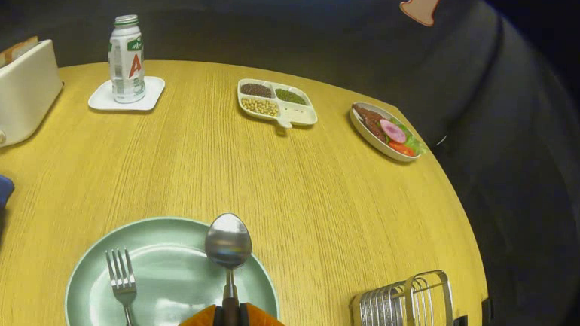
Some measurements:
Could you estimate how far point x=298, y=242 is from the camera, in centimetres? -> 28.1 cm
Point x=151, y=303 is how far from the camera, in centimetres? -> 15.7 cm
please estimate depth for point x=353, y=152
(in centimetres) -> 47.7 cm
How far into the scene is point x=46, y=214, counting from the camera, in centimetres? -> 16.8 cm
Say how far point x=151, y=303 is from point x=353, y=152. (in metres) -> 0.441 m
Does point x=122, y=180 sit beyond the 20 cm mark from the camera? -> Yes
